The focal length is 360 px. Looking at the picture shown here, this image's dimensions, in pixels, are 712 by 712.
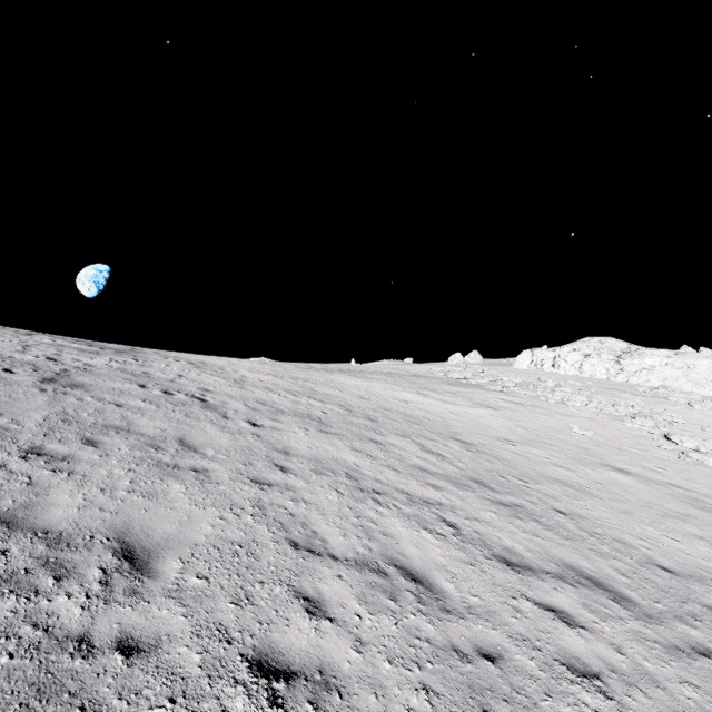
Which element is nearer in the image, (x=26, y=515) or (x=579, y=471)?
(x=26, y=515)

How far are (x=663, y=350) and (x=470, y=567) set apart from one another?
1541 inches

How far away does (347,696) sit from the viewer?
3.52 meters

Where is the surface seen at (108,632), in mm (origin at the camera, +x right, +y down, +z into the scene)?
(-2447, 2733, 3520)

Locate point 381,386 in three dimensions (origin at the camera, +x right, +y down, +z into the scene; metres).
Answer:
(1.83, 2.23, 26.00)

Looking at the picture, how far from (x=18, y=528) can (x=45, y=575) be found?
41.4 inches

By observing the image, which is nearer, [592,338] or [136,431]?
[136,431]

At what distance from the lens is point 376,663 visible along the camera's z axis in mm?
3992

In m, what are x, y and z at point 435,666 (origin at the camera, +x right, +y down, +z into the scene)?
(0.93, 3.64, 4.16)

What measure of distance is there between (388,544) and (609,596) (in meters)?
4.24

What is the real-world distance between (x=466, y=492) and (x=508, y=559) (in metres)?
2.88

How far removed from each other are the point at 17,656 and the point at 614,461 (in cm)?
1940

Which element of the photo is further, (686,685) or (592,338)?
(592,338)

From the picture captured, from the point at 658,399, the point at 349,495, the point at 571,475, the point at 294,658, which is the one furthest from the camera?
the point at 658,399

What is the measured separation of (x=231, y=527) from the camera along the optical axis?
5.76m

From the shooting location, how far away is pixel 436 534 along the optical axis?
729 centimetres

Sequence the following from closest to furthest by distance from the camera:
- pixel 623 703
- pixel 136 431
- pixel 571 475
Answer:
pixel 623 703 → pixel 136 431 → pixel 571 475

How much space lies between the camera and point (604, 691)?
4.48 m

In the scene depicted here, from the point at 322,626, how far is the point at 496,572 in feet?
12.3

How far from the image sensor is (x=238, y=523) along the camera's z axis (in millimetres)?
5934

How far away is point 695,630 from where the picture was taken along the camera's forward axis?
627cm

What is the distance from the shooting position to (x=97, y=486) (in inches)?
233

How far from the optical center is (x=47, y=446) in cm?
682
